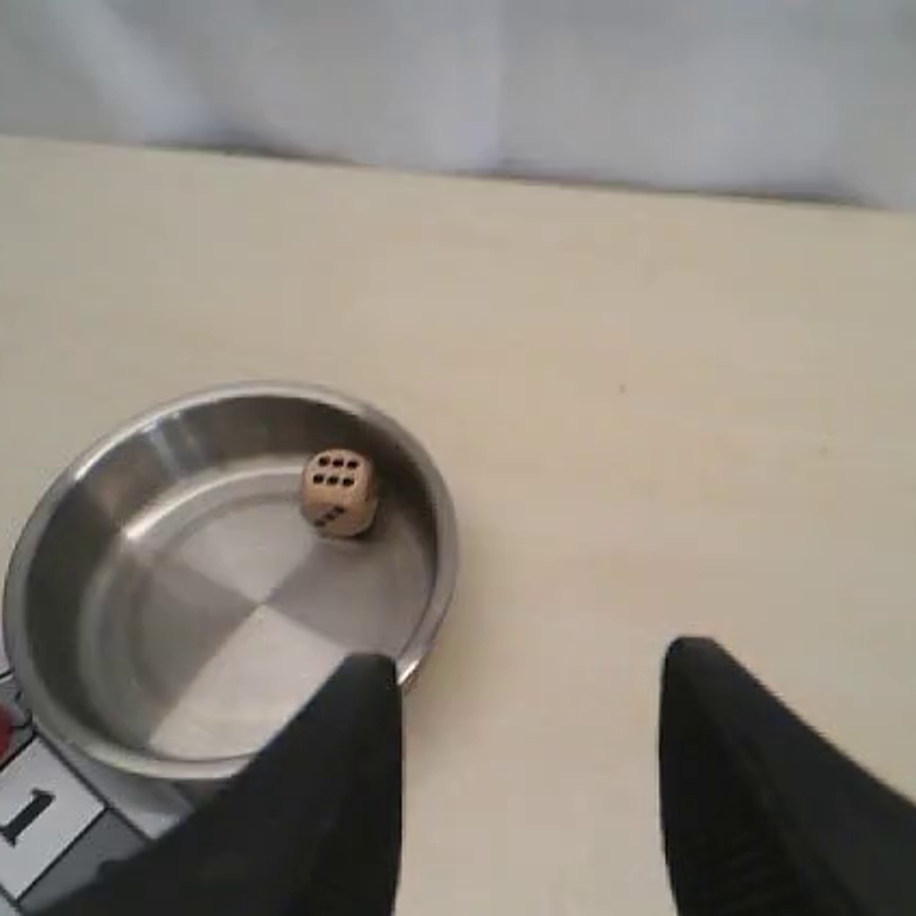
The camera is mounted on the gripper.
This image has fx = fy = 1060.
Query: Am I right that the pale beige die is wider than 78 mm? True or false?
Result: False
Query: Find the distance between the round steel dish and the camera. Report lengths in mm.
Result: Looks like 440 mm.
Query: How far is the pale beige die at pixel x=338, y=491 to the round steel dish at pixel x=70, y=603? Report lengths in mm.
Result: The distance is about 118 mm.
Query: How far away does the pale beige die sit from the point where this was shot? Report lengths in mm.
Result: Somewhere near 450 mm.
